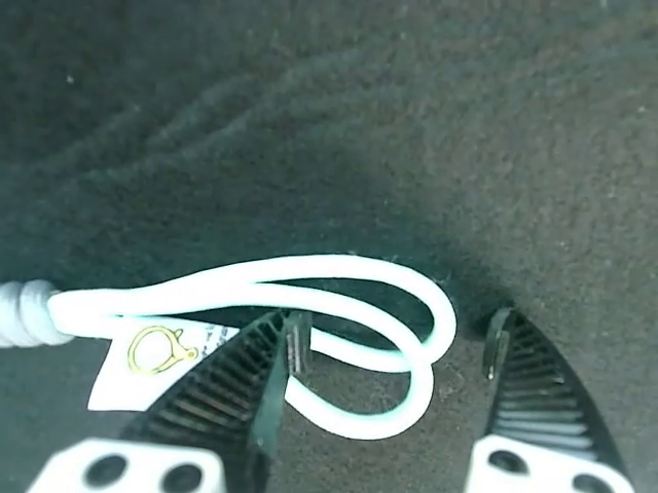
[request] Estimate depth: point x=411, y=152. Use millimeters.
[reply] I'd estimate 128 mm.
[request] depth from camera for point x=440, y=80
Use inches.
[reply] Maybe 4.7 in.
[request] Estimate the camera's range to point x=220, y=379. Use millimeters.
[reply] I'd estimate 102 mm.
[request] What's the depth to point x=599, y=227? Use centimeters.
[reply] Maybe 13.4 cm.
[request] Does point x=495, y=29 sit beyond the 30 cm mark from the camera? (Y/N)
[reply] N
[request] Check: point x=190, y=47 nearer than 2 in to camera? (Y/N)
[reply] N
